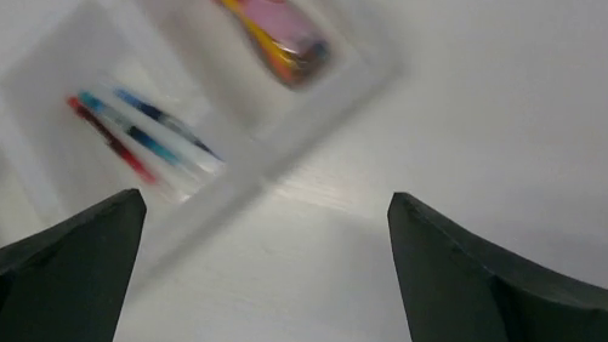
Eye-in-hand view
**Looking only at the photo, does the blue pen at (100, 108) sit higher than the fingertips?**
Yes.

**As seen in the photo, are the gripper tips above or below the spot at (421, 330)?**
The gripper tips appear above the spot at (421, 330) in the photo.

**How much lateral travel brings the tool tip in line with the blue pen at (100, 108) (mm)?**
To line the gripper up with the blue pen at (100, 108), it needs to move 149 mm to the left.

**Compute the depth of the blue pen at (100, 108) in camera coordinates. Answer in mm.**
From the viewpoint of this photo, the blue pen at (100, 108) is 399 mm away.

